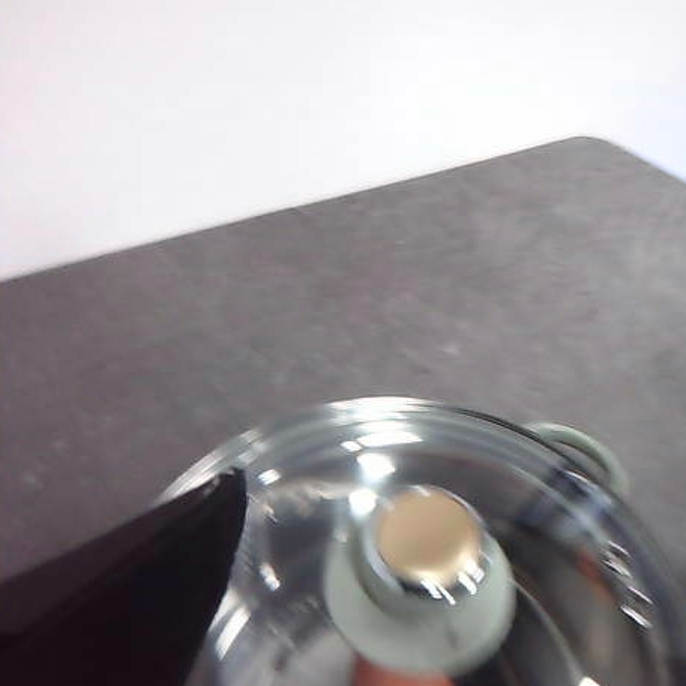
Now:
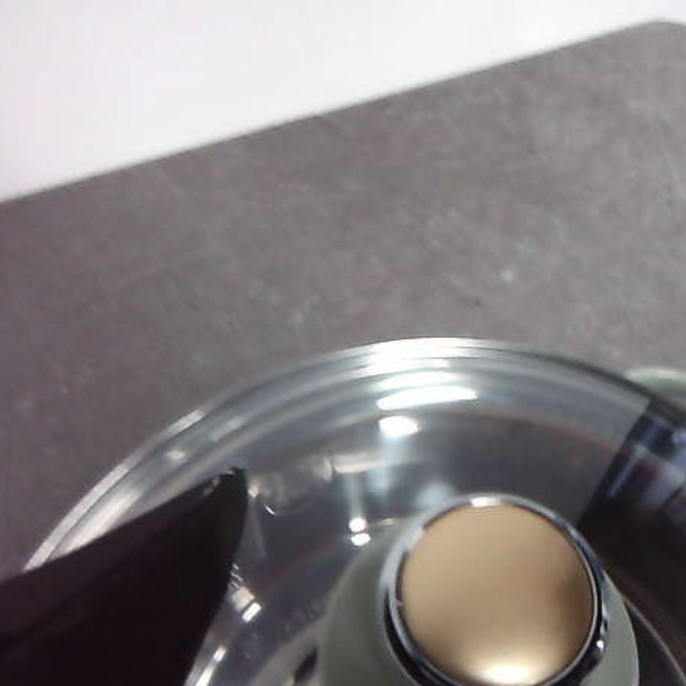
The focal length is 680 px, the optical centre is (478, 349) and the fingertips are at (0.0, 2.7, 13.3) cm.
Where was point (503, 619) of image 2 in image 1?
[429, 550]
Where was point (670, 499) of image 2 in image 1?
[559, 520]
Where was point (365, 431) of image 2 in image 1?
[343, 464]
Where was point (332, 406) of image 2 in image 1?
[321, 445]
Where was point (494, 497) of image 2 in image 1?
[429, 490]
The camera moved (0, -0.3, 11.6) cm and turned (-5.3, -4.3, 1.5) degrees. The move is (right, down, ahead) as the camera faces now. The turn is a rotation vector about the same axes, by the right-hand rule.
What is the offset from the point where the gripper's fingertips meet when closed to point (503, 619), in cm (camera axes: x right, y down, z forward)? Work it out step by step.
In image 1: (429, 550)
Lens distortion: small
Corrected for the turn = (429, 550) rotated by (5.3, 4.3, -1.5) degrees = (485, 483)
Disparity in y = 483 − 619 = -136 px
Pixels from centre = 483 − 349 = 134 px
Depth = (focal length × move down − pixels from centre × move ahead) ÷ disparity = (680 × (-0.3) − 134 × 11.6) ÷ (-136) = (-204 − 1554.4) ÷ (-136) = -1758.4 ÷ (-136) = 12.9 cm
Right of the camera = (x − centre x) × depth ÷ focal length = (503 − 478) × 12.9 ÷ 680 = 0.5 cm
Down from the camera = (y − centre y) × depth ÷ focal length = (619 − 349) × 12.9 ÷ 680 = 5.1 cm
Offset = (right, down, depth) − fingertips = (0.5, 5.1, 12.9) − (0.0, 2.7, 13.3) = (0.5, 2.4, -0.4) cm
Would the fingertips close on that exact spot? no
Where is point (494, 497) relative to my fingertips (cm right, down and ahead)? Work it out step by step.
In image 1: (429, 490)
Lens distortion: small
Corrected for the turn = (429, 490) rotated by (5.3, 4.3, -1.5) degrees = (483, 426)
Disparity in y = 426 − 497 = -71 px
Pixels from centre = 426 − 349 = 77 px
Depth = (focal length × move down − pixels from centre × move ahead) ÷ disparity = (680 × (-0.3) − 77 × 11.6) ÷ (-71) = (-204 − 893.2) ÷ (-71) = -1097.2 ÷ (-71) = 15.5 cm
Right of the camera = (x − centre x) × depth ÷ focal length = (494 − 478) × 15.5 ÷ 680 = 0.4 cm
Down from the camera = (y − centre y) × depth ÷ focal length = (497 − 349) × 15.5 ÷ 680 = 3.4 cm
Offset = (right, down, depth) − fingertips = (0.4, 3.4, 15.5) − (0.0, 2.7, 13.3) = (0.4, 0.7, 2.2) cm
Would the fingertips close on that exact spot? no
